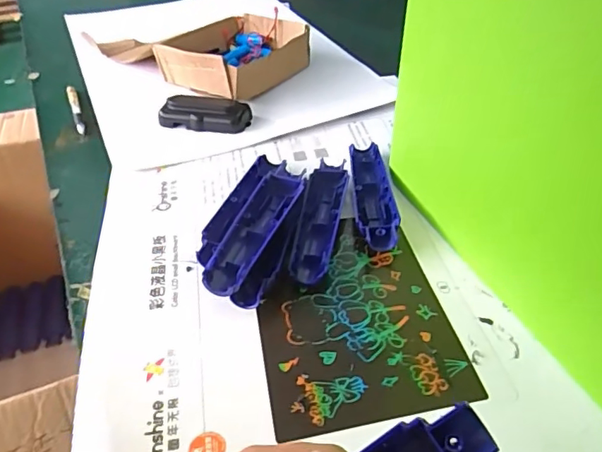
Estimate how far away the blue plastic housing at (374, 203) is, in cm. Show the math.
Endpoints: (372, 142), (384, 252)
Real size ~ 11.1 cm
Size in the image = sqrt((384 - 372)**2 + (252 - 142)**2) = 111 px
Focal length ~ 530 px
Depth = focal length * real size / size in the image = 530 * 11.1 / 111 = 53.0 cm
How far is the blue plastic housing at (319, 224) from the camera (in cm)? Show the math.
Endpoints: (332, 165), (303, 286)
Real size ~ 11.7 cm
Size in the image = sqrt((332 - 303)**2 + (286 - 165)**2) = 124 px
Depth = focal length * real size / size in the image = 530 * 11.7 / 124 = 50.0 cm
